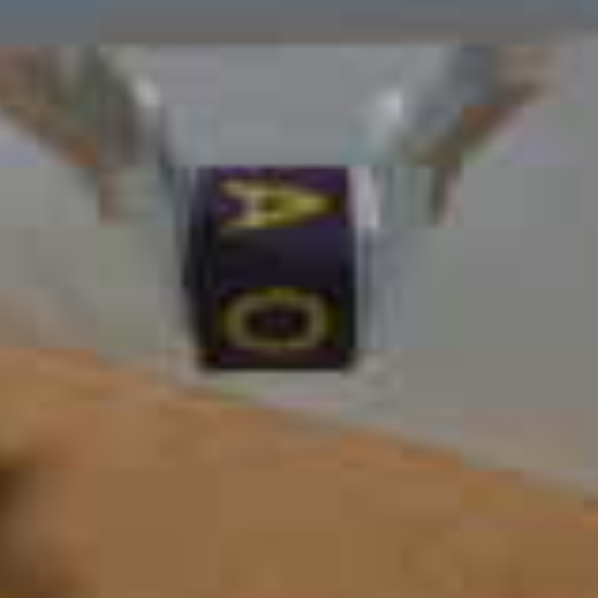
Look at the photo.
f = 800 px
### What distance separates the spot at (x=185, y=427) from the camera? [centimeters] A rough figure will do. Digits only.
50

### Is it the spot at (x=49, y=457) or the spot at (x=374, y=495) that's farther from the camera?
spot at (x=49, y=457)

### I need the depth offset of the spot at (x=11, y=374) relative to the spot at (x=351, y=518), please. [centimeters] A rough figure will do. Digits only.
15

